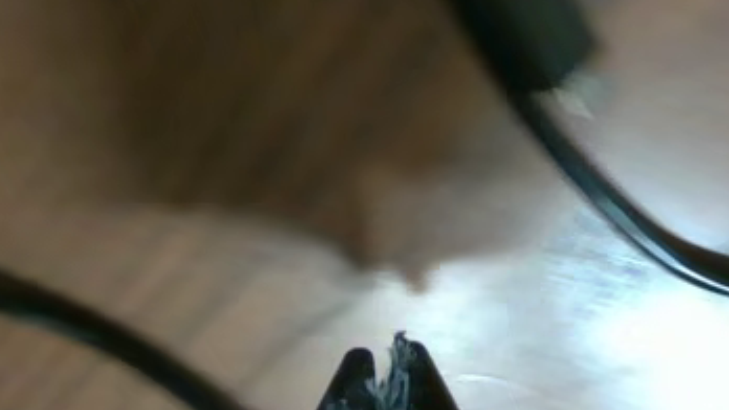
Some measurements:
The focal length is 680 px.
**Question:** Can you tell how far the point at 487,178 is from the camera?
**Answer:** It's about 4in away.

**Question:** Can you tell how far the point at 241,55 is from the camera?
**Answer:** It's about 4in away.

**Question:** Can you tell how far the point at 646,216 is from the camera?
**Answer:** It's about 4in away.

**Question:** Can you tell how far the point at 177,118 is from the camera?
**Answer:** It's about 4in away.

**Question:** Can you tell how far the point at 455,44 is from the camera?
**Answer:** It's about 4in away.

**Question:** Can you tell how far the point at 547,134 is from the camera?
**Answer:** It's about 4in away.

